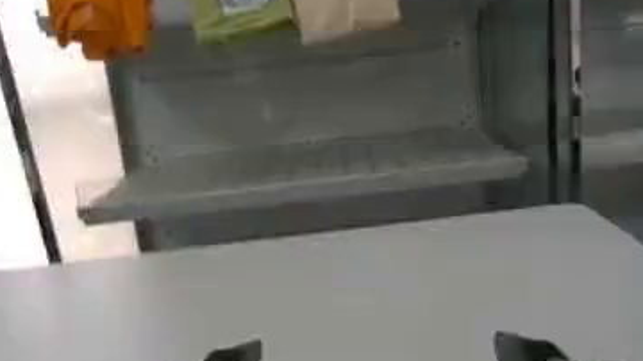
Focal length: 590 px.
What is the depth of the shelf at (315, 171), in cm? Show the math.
Physical size ≈ 91.7 cm
Endpoints: (81, 197), (510, 150)
Size in the image = √((510 − 81)² + (197 − 150)²) = 432 px
Distance = focal length × physical size / size in the image = 590 × 91.7 / 432 = 125.2 cm
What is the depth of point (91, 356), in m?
0.435
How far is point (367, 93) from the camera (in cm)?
149.8
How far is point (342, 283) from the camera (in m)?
0.517
